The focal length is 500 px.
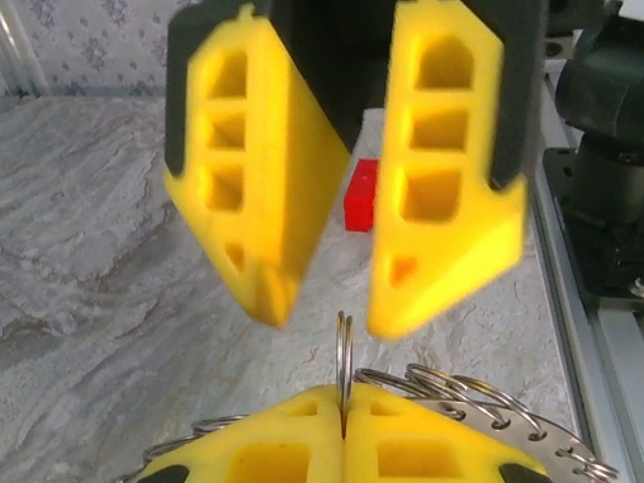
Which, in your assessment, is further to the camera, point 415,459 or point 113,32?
point 113,32

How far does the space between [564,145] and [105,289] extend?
1.424 feet

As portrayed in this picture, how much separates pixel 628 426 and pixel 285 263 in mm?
242

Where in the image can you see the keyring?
(345, 347)

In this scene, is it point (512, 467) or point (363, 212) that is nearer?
point (512, 467)

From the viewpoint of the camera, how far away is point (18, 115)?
65.1 cm

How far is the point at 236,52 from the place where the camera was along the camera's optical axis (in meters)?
0.103

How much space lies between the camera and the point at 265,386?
0.974ft

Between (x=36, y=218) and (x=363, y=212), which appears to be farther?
(x=36, y=218)

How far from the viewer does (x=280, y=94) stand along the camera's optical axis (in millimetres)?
106

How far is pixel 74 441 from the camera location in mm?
279

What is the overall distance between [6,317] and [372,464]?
0.376m

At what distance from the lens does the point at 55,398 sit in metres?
0.302

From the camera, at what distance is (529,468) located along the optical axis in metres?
0.063

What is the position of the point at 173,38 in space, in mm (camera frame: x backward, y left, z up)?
(-109, 33, 45)

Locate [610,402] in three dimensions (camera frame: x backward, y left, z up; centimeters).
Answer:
(-27.0, -15.9, -8.9)

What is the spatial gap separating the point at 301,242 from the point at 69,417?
0.245m

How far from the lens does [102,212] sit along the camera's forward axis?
17.99 inches
